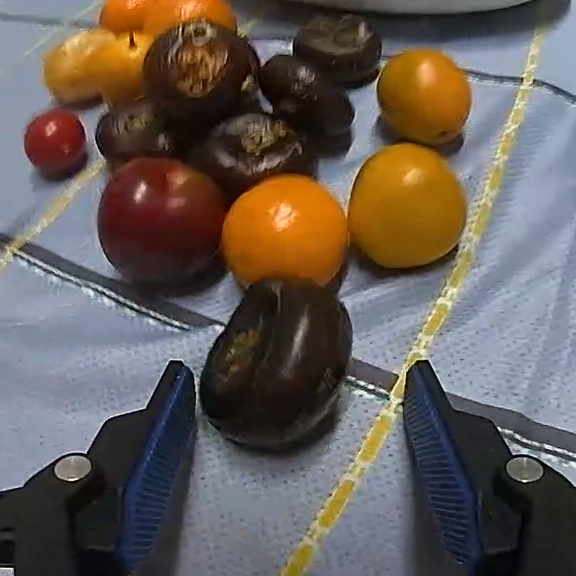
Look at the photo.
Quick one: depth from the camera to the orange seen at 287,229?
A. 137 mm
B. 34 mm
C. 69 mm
A
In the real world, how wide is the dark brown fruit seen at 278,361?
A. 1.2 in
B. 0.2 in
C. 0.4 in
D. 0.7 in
A
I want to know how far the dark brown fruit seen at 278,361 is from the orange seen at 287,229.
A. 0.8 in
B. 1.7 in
B
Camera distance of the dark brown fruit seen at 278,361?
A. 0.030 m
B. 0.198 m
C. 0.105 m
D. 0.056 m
C
